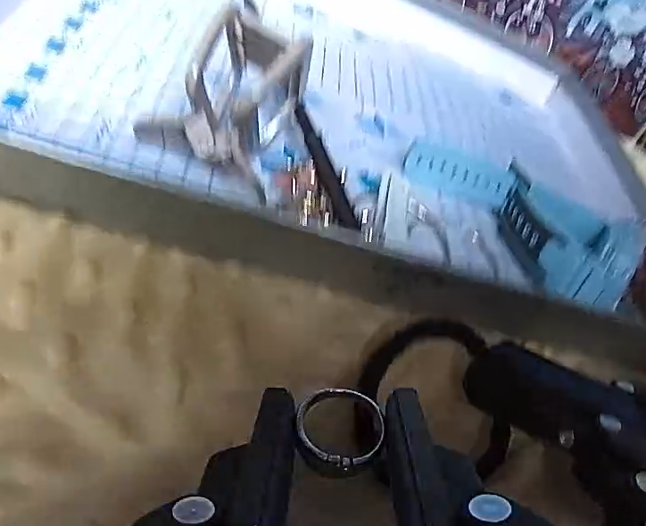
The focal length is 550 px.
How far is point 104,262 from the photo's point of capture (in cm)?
14.8

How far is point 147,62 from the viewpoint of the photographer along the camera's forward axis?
0.217 m

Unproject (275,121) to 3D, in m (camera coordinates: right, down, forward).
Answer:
(-0.020, -0.059, 0.223)

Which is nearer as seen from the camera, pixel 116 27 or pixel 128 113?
pixel 128 113

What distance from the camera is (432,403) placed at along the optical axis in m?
0.165

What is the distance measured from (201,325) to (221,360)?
12 millimetres

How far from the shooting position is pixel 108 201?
148 mm

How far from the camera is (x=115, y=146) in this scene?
0.182 m

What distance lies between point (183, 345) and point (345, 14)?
0.271 m

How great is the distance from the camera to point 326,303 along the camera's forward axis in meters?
0.172

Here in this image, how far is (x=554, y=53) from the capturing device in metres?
0.887

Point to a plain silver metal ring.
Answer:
[341, 436]

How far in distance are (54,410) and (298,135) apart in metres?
0.148

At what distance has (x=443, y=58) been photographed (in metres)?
0.344

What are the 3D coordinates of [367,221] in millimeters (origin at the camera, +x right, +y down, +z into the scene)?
(17, -15, 206)

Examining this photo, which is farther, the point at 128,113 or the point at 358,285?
the point at 128,113

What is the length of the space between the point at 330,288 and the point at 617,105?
1059 millimetres

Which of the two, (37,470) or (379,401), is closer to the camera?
(37,470)
